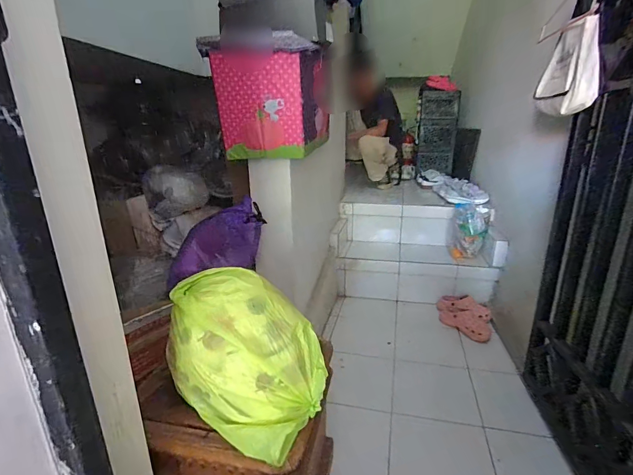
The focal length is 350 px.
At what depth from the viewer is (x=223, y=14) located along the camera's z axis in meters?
1.014

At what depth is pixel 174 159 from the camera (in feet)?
5.136

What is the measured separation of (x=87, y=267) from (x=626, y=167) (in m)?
0.896

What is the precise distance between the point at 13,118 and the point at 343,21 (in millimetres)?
1697

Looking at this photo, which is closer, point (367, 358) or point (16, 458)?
point (16, 458)

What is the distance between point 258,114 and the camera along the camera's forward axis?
3.238 ft

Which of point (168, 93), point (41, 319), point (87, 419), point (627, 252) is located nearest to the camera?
point (41, 319)

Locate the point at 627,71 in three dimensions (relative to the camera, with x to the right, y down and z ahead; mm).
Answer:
(586, -311, 640)

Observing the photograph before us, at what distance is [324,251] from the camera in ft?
4.791

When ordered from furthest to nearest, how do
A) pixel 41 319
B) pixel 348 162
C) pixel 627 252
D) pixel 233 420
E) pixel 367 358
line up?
pixel 348 162
pixel 367 358
pixel 627 252
pixel 233 420
pixel 41 319

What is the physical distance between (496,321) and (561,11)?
102.3cm

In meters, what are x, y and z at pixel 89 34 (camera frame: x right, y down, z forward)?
(-0.849, -0.758, 1.331)

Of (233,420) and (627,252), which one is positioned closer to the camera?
(233,420)

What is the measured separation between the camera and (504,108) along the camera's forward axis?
4.578ft

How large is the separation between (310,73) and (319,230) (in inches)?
24.12

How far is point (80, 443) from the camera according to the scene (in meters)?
0.379

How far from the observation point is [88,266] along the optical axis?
0.399 meters

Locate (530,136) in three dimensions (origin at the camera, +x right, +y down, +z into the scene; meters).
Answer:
(0.789, -0.371, 1.259)

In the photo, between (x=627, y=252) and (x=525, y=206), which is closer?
(x=627, y=252)

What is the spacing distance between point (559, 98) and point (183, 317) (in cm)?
94.0

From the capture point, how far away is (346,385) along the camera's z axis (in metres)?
1.215

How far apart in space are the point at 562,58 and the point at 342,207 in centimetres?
104.8

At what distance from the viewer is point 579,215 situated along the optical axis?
2.554ft
